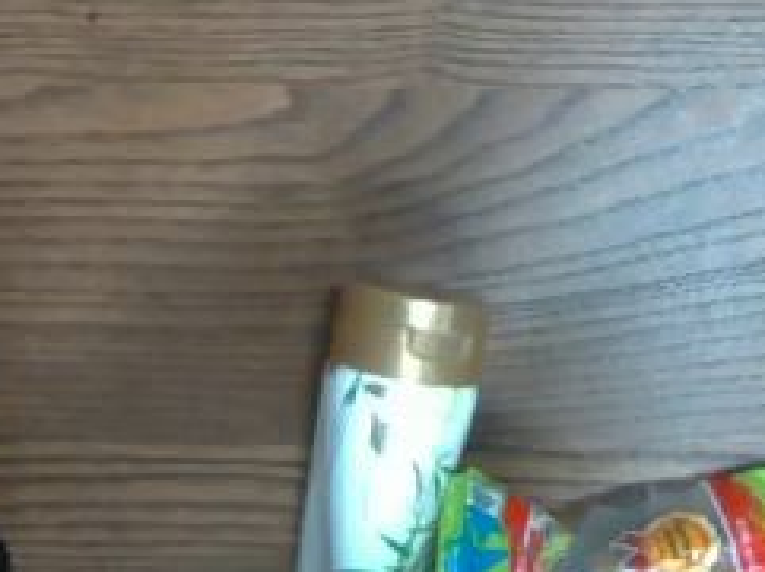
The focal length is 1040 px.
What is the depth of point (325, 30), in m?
0.357
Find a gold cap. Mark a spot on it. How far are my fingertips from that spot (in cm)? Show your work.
Where the fingertips would meet: at (529, 571), depth: about 9.5 cm
Gold cap: at (411, 335), depth: about 30.2 cm
Ahead = object depth - fingertip depth = 30.2 - 9.5 = 20.7 cm
Right of the fingertips: about -3.7 cm
Down from the fingertips: about 0.4 cm
Total distance = sqrt(ahead^2 + right^2 + down^2) = sqrt(20.7^2 + (-3.7)^2 + 0.4^2) = 21.0 cm
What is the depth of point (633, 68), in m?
0.357
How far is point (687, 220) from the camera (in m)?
0.354
